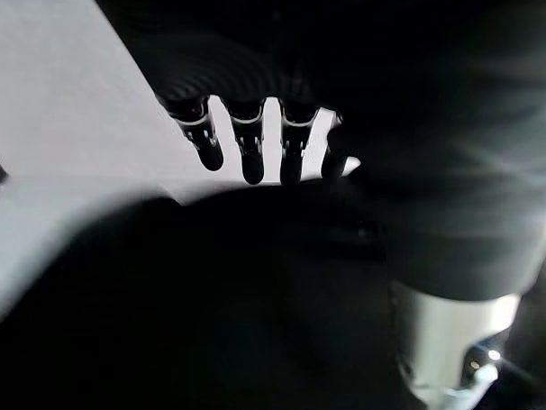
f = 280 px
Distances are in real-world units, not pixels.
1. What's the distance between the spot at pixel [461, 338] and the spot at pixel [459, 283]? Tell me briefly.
Roughly 1.8 cm in a straight line.
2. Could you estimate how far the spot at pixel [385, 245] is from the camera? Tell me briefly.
Somewhere near 7.8 cm.
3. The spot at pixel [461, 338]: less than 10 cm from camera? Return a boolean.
True
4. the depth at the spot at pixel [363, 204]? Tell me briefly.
Approximately 7.6 cm.
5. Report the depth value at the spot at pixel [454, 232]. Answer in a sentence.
I'd say 6.2 cm.
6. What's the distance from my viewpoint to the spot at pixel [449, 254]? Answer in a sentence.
The depth is 6.5 cm.
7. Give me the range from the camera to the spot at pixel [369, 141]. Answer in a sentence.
The camera is 6.5 cm from the spot at pixel [369, 141].
